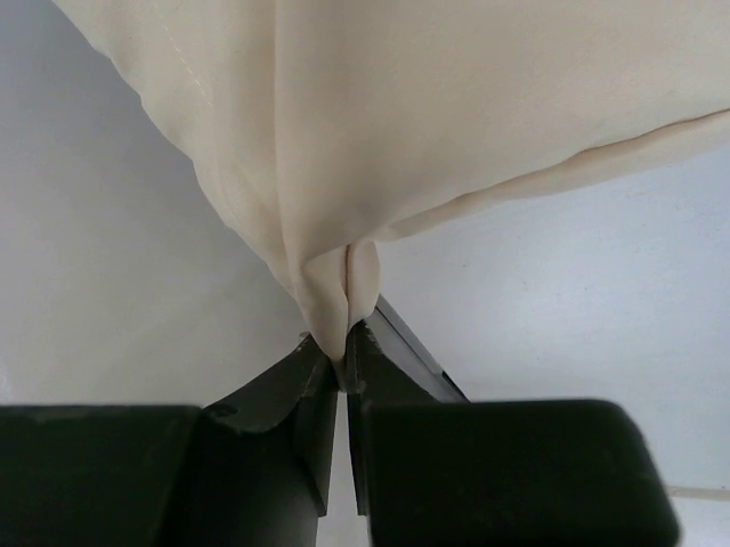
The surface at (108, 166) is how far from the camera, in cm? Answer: I'd estimate 18.5 centimeters.
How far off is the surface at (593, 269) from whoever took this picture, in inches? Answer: 6.1 inches from the camera.
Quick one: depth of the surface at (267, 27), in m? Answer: It's 0.127 meters away.
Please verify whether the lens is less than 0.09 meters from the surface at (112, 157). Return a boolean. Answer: false
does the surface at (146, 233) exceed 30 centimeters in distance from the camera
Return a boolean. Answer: false
